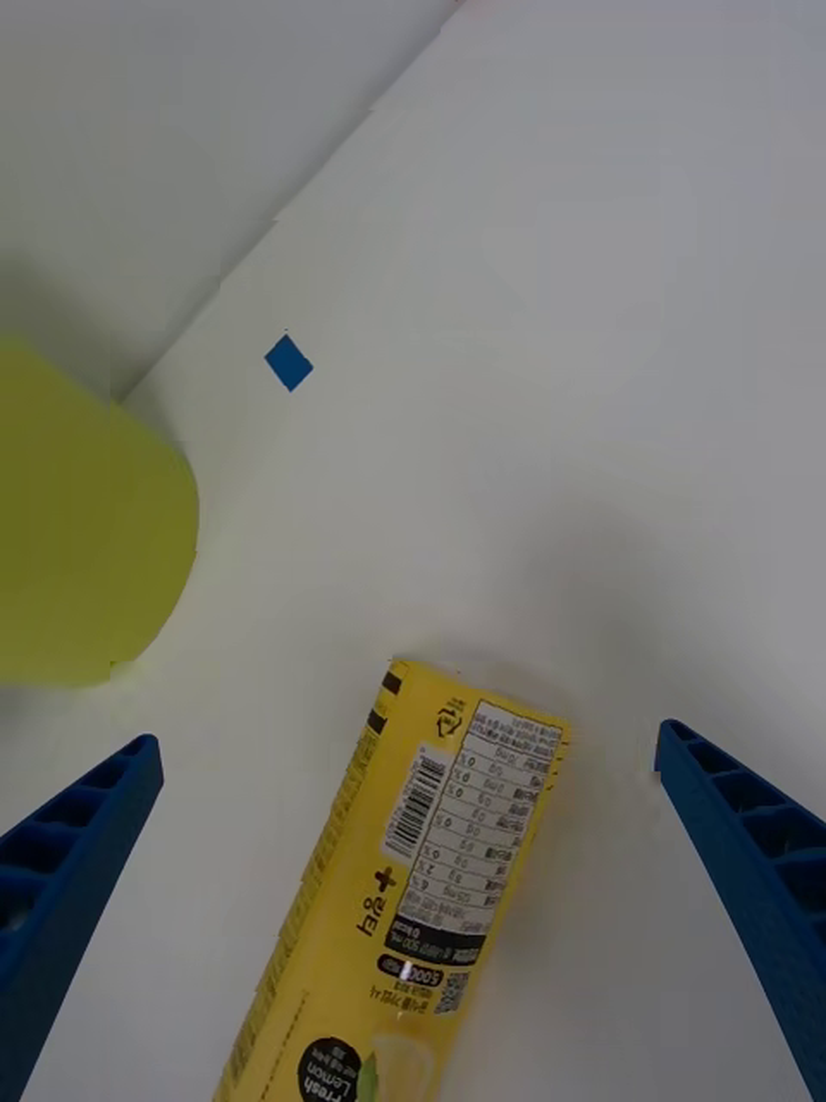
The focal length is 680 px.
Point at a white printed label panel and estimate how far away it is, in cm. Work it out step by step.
Position in the image: (480, 801)
Opposite edges: (425, 959), (517, 716)
Size in the image = sqrt((517 - 425)**2 + (959 - 716)**2) = 260 px
Real size ~ 7.2 cm
Depth = focal length * real size / size in the image = 680 * 7.2 / 260 = 18.8 cm
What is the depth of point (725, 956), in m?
0.196
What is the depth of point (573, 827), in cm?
22.8
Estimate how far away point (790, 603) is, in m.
0.216
